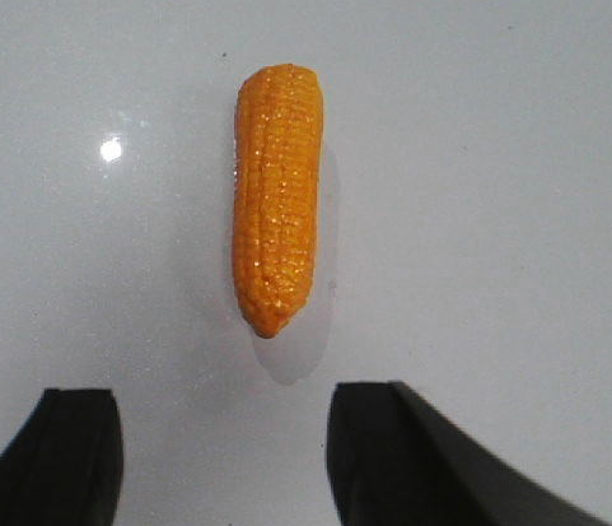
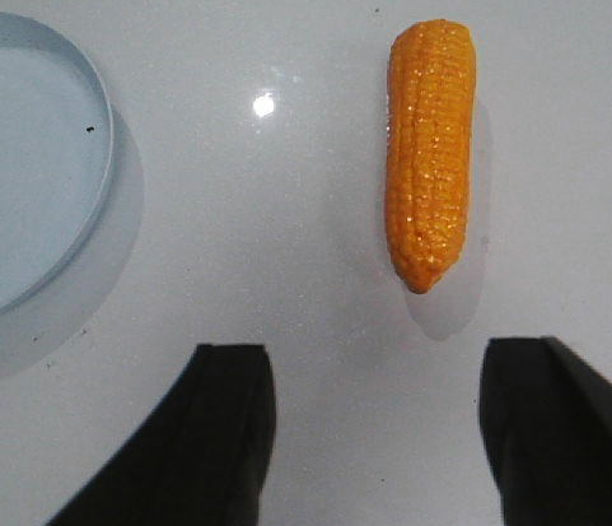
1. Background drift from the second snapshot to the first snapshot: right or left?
Left.
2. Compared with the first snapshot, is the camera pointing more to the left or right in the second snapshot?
Left.
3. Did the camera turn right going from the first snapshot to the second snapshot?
No.
